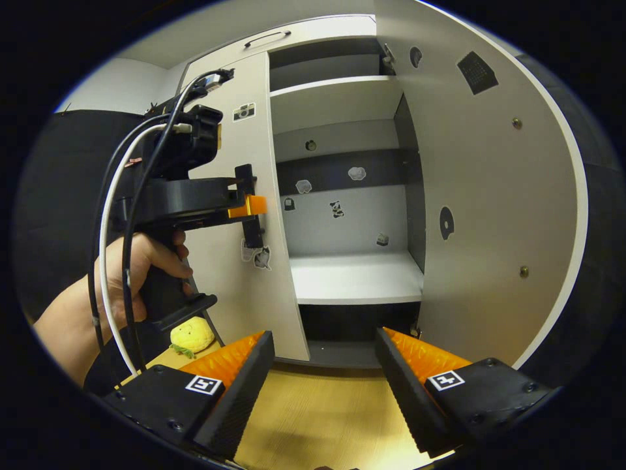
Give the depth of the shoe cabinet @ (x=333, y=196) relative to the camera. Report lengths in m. roughly 0.601 meters
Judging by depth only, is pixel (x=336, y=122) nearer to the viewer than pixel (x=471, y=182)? nope
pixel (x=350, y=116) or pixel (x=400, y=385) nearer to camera pixel (x=400, y=385)
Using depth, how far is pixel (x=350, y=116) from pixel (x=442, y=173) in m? roughly 0.411 meters
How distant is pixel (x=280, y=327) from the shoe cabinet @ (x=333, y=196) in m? roughly 0.424 meters
